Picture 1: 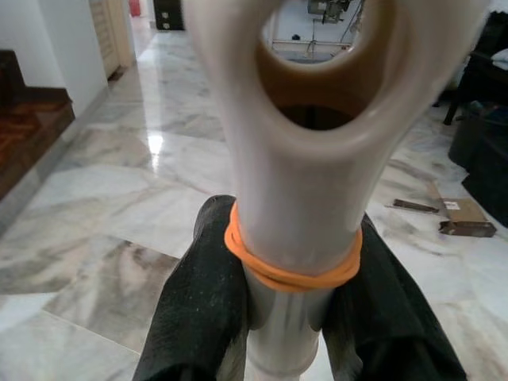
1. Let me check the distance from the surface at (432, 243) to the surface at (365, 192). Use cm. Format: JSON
{"value_cm": 126.8}
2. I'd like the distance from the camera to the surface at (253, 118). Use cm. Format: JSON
{"value_cm": 6.1}
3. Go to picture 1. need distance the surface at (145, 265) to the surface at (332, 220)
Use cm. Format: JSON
{"value_cm": 105.3}
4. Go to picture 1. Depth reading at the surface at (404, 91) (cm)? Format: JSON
{"value_cm": 5.9}
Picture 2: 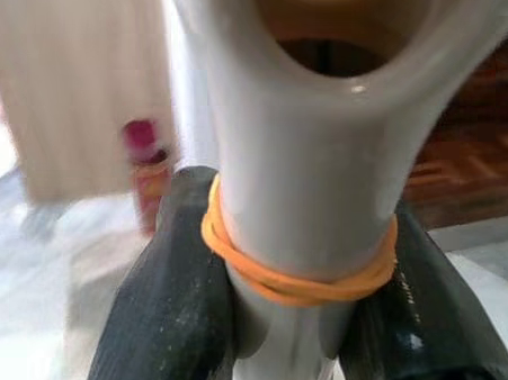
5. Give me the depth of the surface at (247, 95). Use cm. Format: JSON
{"value_cm": 6.2}
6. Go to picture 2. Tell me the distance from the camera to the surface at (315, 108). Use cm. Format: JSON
{"value_cm": 6.0}
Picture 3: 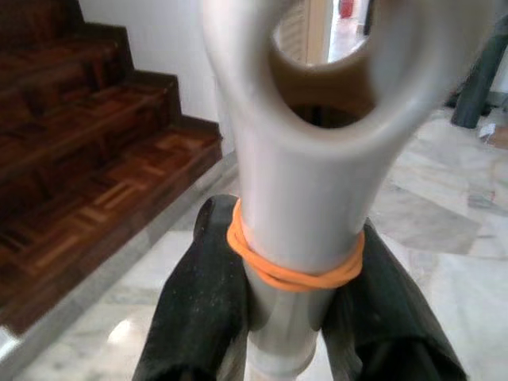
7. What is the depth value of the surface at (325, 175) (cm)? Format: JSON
{"value_cm": 6.6}
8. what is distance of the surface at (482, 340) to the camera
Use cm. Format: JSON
{"value_cm": 81.2}
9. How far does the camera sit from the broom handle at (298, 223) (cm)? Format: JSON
{"value_cm": 7.4}
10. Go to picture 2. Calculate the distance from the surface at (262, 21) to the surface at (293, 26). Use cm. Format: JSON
{"value_cm": 1.2}
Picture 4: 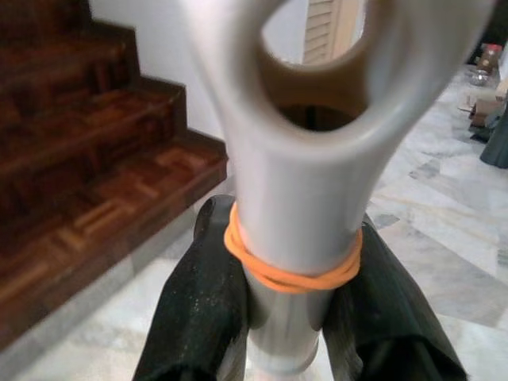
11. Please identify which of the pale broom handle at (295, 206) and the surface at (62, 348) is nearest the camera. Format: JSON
{"value": "pale broom handle at (295, 206)"}
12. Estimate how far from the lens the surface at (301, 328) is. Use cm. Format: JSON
{"value_cm": 7.4}
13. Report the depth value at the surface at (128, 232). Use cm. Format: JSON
{"value_cm": 88.2}
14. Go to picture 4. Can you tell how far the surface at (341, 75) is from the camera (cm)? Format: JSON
{"value_cm": 6.6}
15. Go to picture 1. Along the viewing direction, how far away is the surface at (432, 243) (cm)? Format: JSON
{"value_cm": 116.7}
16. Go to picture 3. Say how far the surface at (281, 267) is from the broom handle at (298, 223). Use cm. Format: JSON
{"value_cm": 1.3}
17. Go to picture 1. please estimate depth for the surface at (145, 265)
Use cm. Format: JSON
{"value_cm": 102.9}
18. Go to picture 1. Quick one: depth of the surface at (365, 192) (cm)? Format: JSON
{"value_cm": 7.2}
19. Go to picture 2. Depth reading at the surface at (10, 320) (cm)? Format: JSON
{"value_cm": 99.6}
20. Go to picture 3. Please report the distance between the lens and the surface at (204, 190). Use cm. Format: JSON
{"value_cm": 128.5}
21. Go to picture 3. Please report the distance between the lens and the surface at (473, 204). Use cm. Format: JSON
{"value_cm": 121.4}
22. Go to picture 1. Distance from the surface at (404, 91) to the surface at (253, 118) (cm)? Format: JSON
{"value_cm": 2.8}
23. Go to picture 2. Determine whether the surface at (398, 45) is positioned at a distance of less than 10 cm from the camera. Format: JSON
{"value": true}
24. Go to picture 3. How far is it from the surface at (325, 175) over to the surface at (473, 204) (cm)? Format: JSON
{"value_cm": 139.9}
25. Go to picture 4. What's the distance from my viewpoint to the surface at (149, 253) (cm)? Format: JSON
{"value_cm": 97.7}
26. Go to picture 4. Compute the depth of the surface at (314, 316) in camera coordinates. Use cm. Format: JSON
{"value_cm": 7.1}
